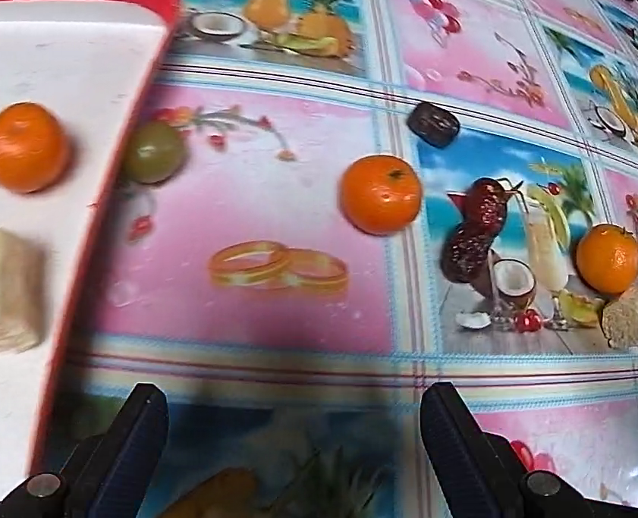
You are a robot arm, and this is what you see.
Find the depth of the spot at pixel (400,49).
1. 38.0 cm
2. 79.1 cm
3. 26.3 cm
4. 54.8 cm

3

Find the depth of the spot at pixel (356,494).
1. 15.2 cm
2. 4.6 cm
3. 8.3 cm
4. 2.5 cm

1

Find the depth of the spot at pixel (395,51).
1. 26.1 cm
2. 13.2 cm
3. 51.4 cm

1

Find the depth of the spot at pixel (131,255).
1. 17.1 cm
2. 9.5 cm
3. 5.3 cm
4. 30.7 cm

1

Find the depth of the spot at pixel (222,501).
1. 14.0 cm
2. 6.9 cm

1

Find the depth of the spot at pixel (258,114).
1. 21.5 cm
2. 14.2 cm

1

